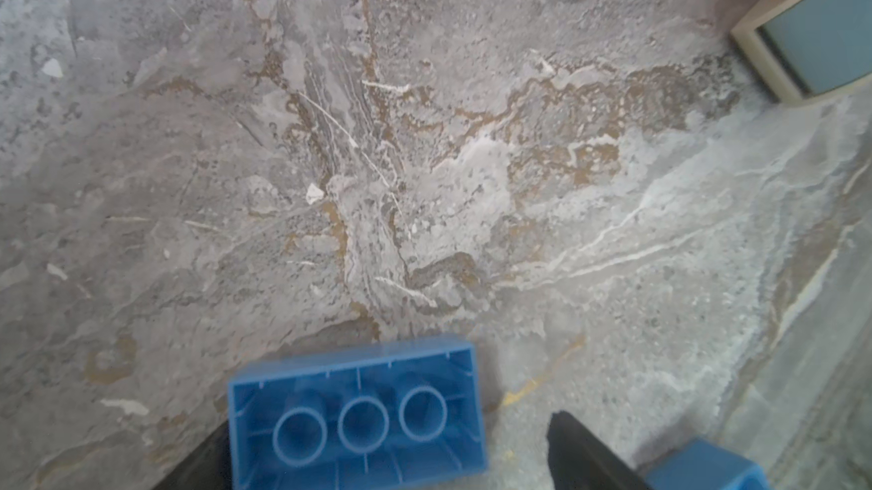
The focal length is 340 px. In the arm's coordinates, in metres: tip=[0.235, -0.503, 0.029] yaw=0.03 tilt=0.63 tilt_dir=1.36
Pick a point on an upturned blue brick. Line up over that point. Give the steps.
Upturned blue brick: at (357, 427)
Where the gripper would land: (398, 429)
Error right in the image ≈ -0.012 m
Error up in the image ≈ 0.002 m
Image right, in the arm's axes = (cos(yaw), sin(yaw)) = (cos(0.03), sin(0.03)) = (1.000, 0.030)
Image up, in the arm's axes = (-sin(yaw), cos(yaw)) = (-0.030, 1.000)
Move = error right * image right + error up * image up = -0.012 * (1.000, 0.030) + 0.002 * (-0.030, 1.000) = (-0.012, 0.002) m
New position = tip + move = (0.235, -0.503) + (-0.012, 0.002) = (0.223, -0.501) m
Distance to move = sqrt((-0.012)^2 + 0.002^2) = 0.012 m
Already lined up (within 0.02 m)? 0.012 < 0.02, so yes
